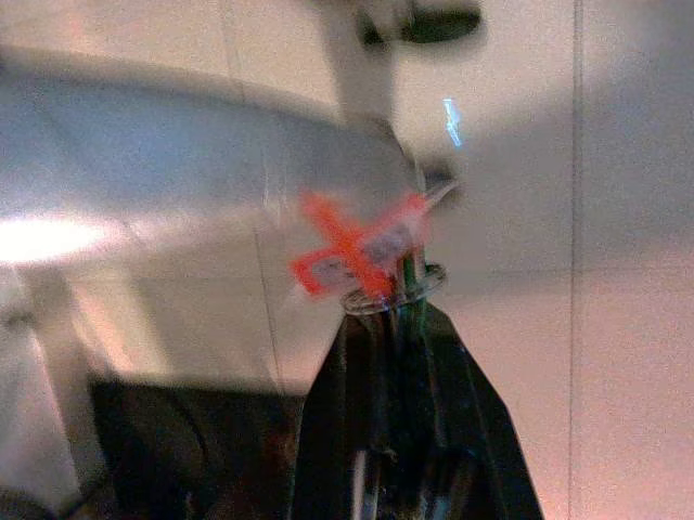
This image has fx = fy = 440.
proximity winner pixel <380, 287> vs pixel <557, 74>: Pixel <380, 287>.
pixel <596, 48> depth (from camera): 61.4 cm.
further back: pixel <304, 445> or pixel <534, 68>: Pixel <534, 68>.
